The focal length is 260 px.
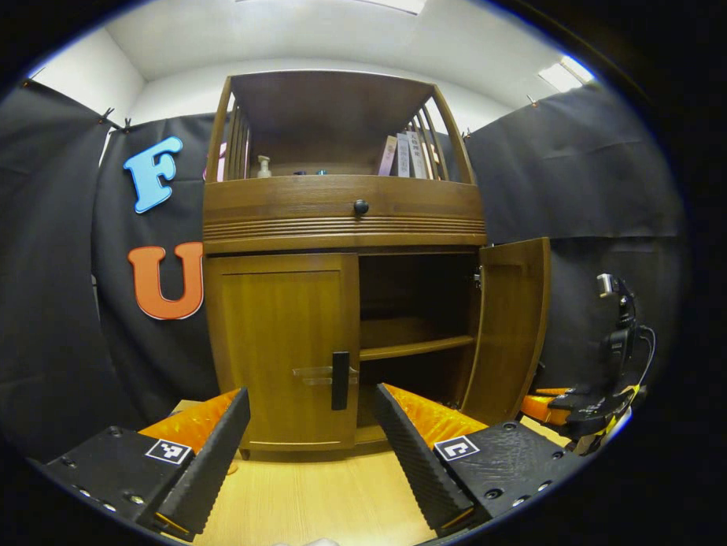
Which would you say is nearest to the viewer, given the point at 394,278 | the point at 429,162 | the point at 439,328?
the point at 439,328

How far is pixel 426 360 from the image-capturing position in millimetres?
698

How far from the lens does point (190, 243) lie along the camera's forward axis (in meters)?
0.666

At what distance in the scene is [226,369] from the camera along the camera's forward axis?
369 millimetres

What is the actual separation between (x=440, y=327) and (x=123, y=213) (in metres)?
1.070

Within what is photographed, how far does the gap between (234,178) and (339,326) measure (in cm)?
45.9

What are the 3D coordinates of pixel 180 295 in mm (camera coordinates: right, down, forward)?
(-582, 79, 650)

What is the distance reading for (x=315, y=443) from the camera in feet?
1.387

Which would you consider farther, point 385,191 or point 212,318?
point 385,191

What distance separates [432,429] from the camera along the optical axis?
0.094 meters

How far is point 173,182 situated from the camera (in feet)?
2.101

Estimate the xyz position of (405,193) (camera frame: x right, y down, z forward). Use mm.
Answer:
(81, -163, 437)

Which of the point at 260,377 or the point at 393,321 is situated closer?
the point at 260,377

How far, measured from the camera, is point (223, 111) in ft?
1.248

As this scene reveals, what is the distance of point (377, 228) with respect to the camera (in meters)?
0.420

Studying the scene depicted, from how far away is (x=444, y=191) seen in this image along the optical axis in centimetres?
45.3

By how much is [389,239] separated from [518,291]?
25.2 centimetres

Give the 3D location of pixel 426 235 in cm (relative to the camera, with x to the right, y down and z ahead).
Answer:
(11.5, -7.5, 43.9)

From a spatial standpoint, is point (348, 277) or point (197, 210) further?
point (197, 210)

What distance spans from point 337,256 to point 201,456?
0.369 metres

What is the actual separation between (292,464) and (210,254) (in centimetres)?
57.1

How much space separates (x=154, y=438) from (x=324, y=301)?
0.354 m

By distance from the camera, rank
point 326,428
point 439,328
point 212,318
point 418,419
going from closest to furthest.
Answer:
point 418,419 → point 212,318 → point 326,428 → point 439,328
